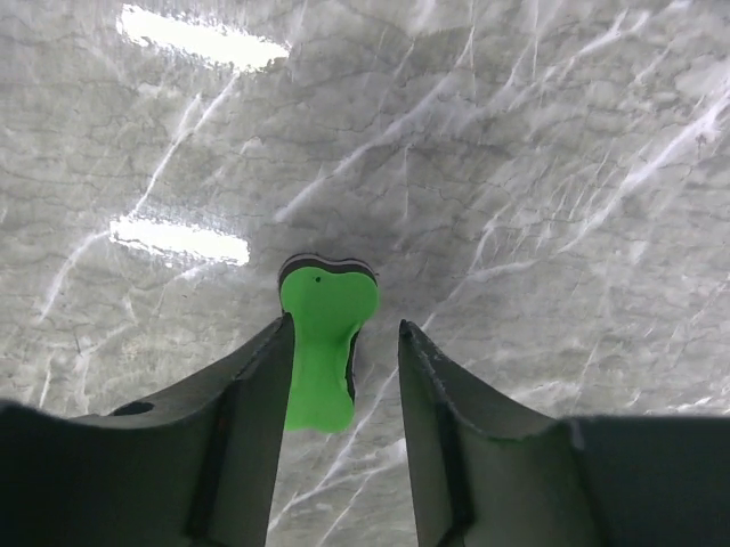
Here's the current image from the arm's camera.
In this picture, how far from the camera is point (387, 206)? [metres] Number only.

0.175

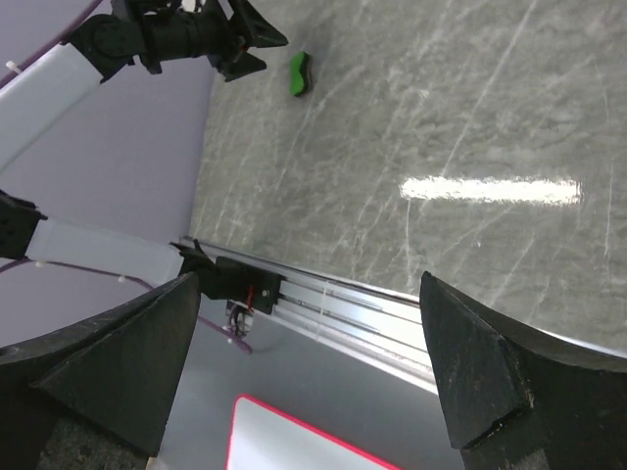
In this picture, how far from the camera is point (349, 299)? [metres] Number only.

0.534

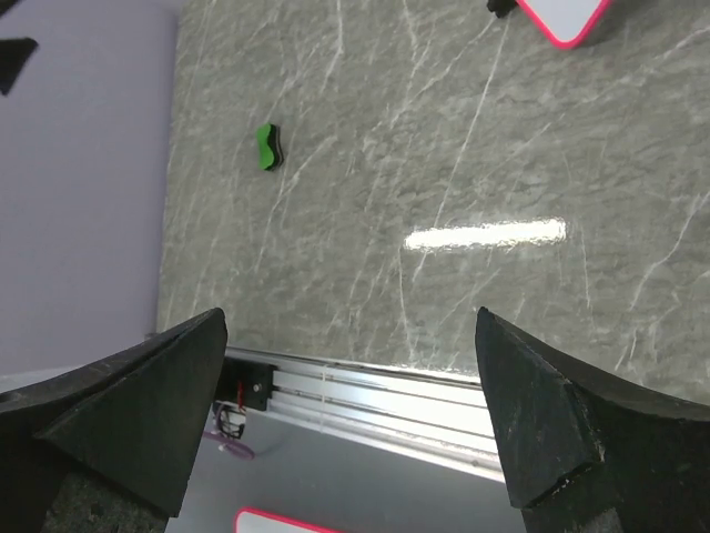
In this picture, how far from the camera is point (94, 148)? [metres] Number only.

0.827

